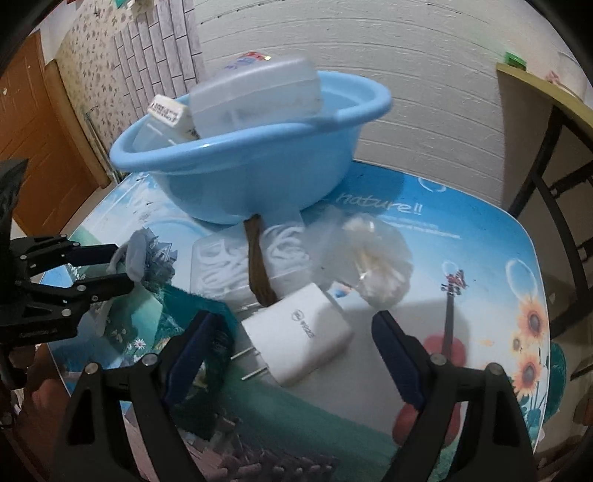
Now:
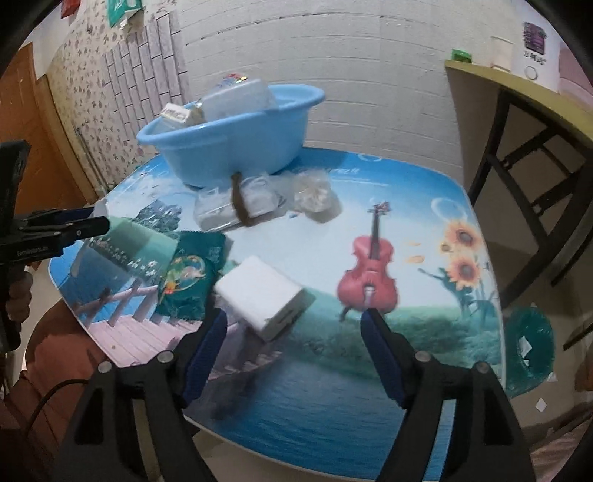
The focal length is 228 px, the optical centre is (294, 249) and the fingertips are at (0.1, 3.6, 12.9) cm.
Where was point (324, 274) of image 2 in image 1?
[379, 399]
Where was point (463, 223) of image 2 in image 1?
[534, 299]
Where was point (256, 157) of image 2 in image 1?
[291, 190]
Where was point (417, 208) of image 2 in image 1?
[491, 278]
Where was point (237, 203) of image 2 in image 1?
[258, 279]
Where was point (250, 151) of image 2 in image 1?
[282, 182]
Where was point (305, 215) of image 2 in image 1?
[359, 294]
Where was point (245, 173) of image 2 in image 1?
[269, 217]
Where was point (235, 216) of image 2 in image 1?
[255, 299]
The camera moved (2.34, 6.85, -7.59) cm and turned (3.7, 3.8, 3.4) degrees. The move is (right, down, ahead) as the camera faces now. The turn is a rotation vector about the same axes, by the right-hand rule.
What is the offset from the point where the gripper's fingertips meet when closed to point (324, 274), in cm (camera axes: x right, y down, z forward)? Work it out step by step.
Same point in image 1: (379, 399)
Lens distortion: too large to triangulate
Estimated depth ≈ 17.0 cm
Right of the camera = (x − centre x) × depth / focal length = (324 − 294) × 17.0 / 228 = 2.2 cm
Down from the camera = (y − centre y) × depth / focal length = (274 − 249) × 17.0 / 228 = 1.9 cm
Offset = (right, down, depth) − fingertips = (2.2, 1.9, 17.0) − (0.1, 3.6, 12.9) = (2.1, -1.7, 4.1) cm
Between the fingers? no
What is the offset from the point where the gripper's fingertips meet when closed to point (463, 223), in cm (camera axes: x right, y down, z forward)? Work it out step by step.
Same point in image 1: (534, 299)
Lens distortion: too large to triangulate
Estimated depth ≈ 20.0 cm
Right of the camera ≈ 18.7 cm
Down from the camera ≈ -2.9 cm
Offset = (right, down, depth) − fingertips = (18.7, -2.9, 20.0) − (0.1, 3.6, 12.9) = (18.6, -6.5, 7.1) cm
Between the fingers? no
